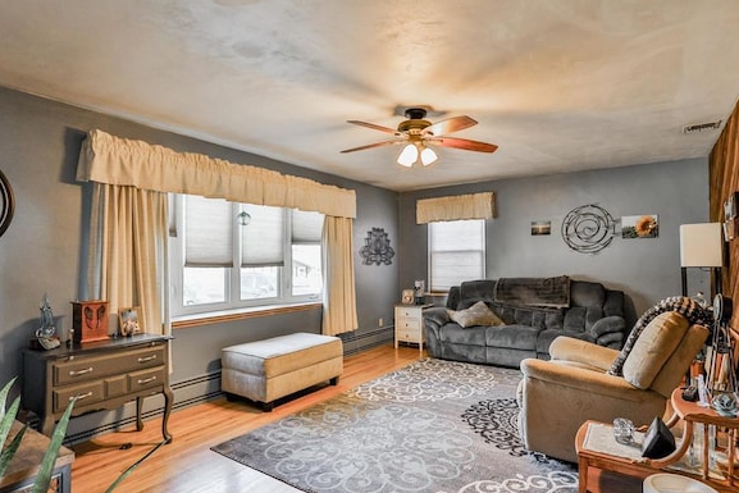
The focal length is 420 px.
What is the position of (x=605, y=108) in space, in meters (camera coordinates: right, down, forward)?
(1.81, -1.06, 3.14)

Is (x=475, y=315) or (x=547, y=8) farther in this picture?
(x=475, y=315)

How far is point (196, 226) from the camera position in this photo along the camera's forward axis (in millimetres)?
4112

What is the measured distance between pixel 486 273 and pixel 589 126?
2.93m

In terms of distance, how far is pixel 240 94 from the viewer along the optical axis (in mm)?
2940

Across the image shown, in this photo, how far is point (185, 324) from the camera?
3800 mm

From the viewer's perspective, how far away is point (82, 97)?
303 cm

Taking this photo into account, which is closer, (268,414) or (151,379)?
(151,379)

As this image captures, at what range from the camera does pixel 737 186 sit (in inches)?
124

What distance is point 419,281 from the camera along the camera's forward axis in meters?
6.65

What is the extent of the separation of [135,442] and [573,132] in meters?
4.40

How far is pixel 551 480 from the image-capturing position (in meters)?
2.42

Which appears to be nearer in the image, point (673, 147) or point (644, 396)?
point (644, 396)

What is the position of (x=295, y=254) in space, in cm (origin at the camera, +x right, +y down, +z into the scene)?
(-91, 10, 518)

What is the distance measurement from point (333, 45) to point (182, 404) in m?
3.26

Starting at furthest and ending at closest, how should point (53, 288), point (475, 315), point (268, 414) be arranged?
point (475, 315)
point (268, 414)
point (53, 288)

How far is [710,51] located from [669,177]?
304cm

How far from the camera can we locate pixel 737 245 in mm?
3078

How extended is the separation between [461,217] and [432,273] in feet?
3.41

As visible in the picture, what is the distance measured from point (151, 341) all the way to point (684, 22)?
148 inches

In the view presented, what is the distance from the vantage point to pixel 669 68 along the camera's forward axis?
2.48 m

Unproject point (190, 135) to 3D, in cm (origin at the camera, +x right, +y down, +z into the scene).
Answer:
(-162, -101, 386)

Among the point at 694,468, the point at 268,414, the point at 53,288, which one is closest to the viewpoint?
the point at 694,468
